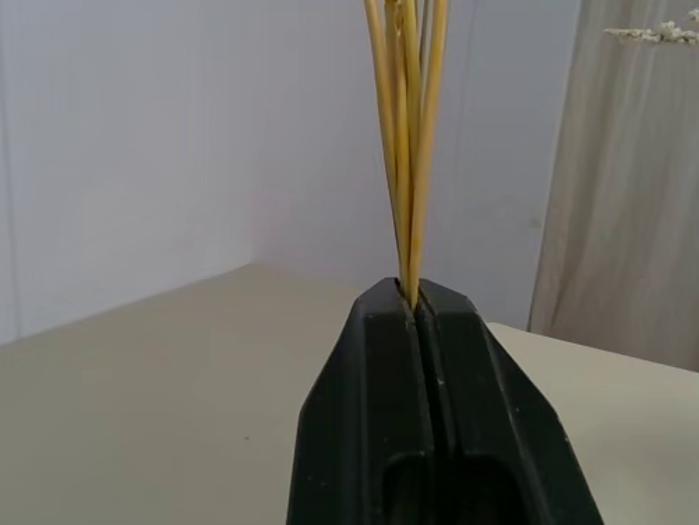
- At what distance from the camera does point (18, 7) appear? In m, please. Use a full sentence.
- The depth of point (18, 7) is 0.480 metres.
- Depth to point (396, 198), please. In m, please. Use a full sentence.
- The depth at point (396, 198) is 0.081 metres.
- How far back from point (268, 219) is point (602, 159) along the optical axis? In m, please. Use a full sentence.
- Seen from the camera, point (602, 159) lies further off than point (268, 219) by about 0.384 metres.
- Say whether point (646, 87) sits closer to the lens than point (486, 394) does.
- nope
- Tell me the distance between point (646, 87) and point (486, 394). In m, please. Use a full sentence.
- In the real scene, point (646, 87) and point (486, 394) are separated by 1.321 metres, point to point.
- Please give distance of point (396, 198) from point (268, 219). In m, please. Use a full sentence.
- Between point (396, 198) and point (268, 219), the distance is 0.787 metres.
- Is the gap between the camera and point (454, 377) smaller than 0.04 metres?
- nope
- I need the actual distance from point (18, 7) to point (602, 159), not the on-screen one. In m, please. Tell me briefly.
- Straight-line distance, point (18, 7) to point (602, 159): 1.151 metres.
